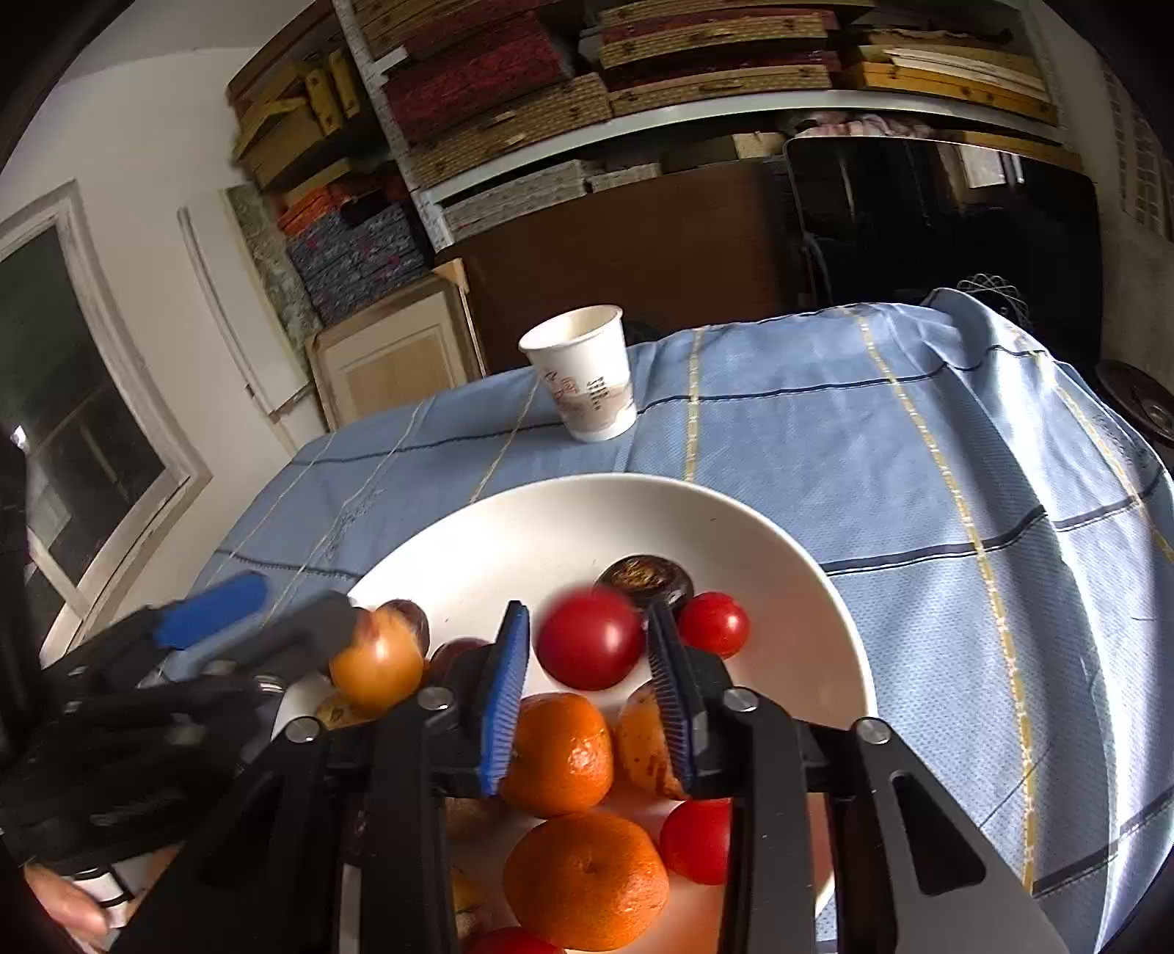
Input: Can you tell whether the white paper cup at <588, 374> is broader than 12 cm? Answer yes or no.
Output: no
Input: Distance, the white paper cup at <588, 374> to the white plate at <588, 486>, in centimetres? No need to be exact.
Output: 10
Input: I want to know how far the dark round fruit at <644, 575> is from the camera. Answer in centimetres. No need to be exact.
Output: 19
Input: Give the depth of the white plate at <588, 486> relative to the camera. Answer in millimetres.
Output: 235
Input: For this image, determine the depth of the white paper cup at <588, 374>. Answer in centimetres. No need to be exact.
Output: 29
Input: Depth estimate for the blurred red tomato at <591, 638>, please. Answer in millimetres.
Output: 108
